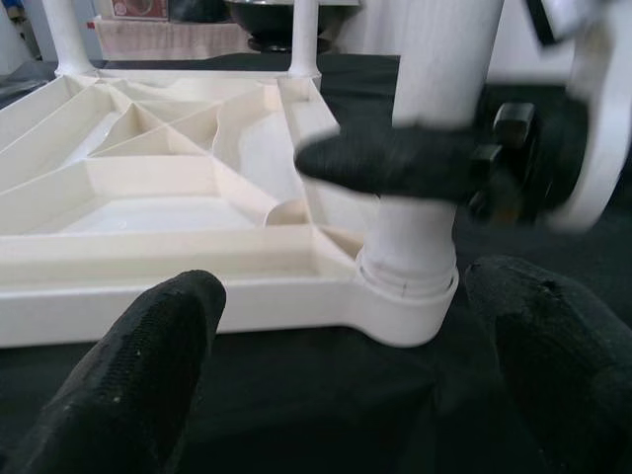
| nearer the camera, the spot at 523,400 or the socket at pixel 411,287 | The spot at 523,400. |
